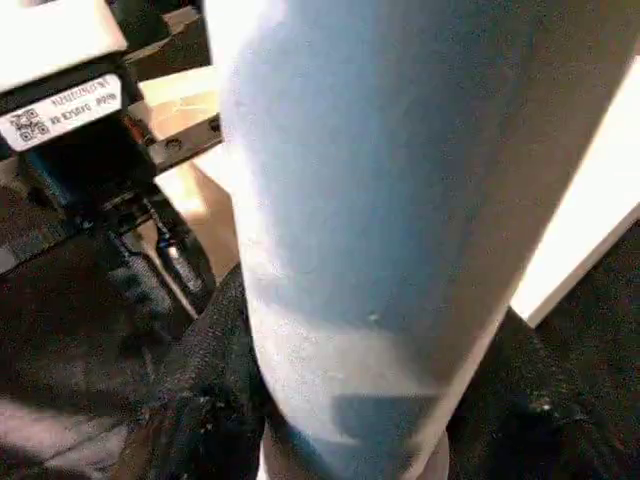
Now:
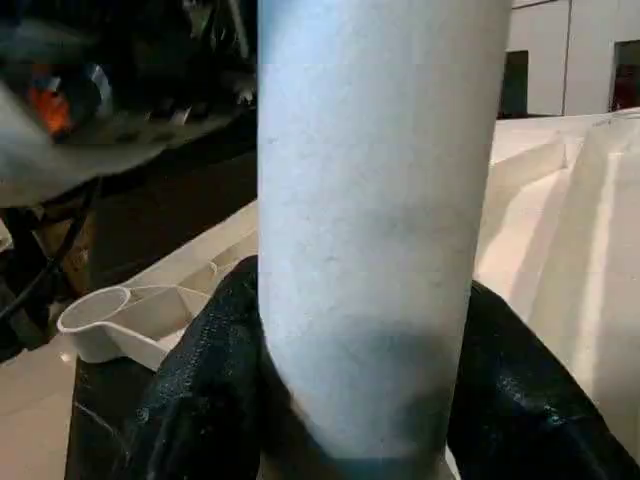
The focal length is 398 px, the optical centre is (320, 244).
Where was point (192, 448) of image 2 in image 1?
on the gripper
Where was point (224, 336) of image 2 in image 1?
on the gripper
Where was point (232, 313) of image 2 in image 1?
on the gripper
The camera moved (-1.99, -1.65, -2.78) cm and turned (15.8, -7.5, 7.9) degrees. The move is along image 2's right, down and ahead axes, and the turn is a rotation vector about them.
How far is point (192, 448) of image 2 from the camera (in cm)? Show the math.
In image 1: it moves with the camera, so can't triangulate
Estimated depth: about 5.6 cm
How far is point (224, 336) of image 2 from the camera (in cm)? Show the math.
In image 1: it moves with the camera, so can't triangulate
Estimated depth: about 7.2 cm
